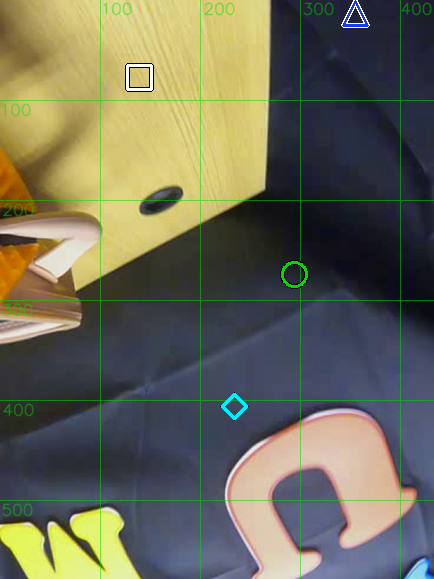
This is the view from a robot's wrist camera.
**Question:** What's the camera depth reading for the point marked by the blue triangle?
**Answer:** 37.4 centimeters

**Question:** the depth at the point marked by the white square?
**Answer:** 19.4 centimeters

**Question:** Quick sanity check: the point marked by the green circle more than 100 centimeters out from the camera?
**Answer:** no

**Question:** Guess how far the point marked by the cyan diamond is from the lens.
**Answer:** 48.7 centimeters

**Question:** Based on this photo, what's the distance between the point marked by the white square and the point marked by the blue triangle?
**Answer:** 40.9 centimeters

